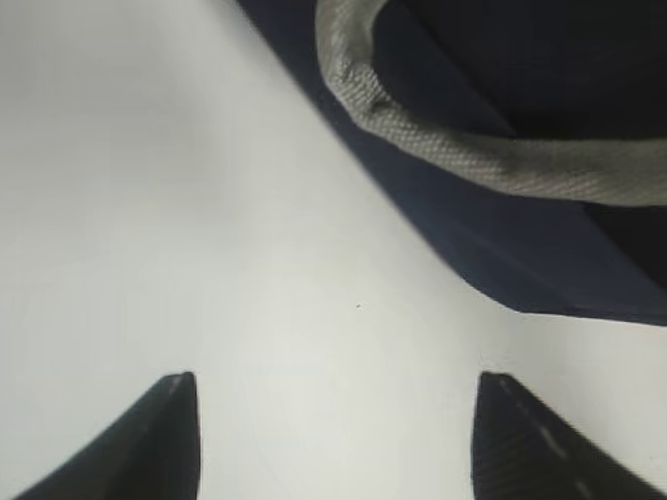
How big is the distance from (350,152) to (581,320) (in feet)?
0.49

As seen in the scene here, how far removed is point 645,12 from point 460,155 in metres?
0.06

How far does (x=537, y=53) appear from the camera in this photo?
15.9 cm

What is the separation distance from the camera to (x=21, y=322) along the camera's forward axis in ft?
0.87

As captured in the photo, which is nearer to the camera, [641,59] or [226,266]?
[641,59]

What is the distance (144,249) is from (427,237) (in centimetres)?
12.8

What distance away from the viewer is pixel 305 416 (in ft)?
1.00

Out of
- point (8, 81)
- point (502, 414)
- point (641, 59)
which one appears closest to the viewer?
point (502, 414)

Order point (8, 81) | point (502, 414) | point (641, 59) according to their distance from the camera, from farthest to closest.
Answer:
1. point (8, 81)
2. point (641, 59)
3. point (502, 414)

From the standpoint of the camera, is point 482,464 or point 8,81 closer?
point 482,464

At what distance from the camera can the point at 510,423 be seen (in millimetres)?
100

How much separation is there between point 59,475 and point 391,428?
0.25 m

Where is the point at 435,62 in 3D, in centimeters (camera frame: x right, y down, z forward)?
(2.7, -5.0, 17.1)

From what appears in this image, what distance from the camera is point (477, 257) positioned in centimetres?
27.2

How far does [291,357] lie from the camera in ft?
0.98

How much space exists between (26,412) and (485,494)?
225 millimetres

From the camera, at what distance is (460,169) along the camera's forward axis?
0.603 feet

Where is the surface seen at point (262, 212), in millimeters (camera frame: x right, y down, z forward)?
(-31, -17, 285)

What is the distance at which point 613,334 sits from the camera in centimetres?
34.3

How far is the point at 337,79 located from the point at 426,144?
0.03m

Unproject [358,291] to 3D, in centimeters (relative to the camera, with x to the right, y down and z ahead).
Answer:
(1.2, 1.9, 30.3)

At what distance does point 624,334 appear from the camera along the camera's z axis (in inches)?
13.58
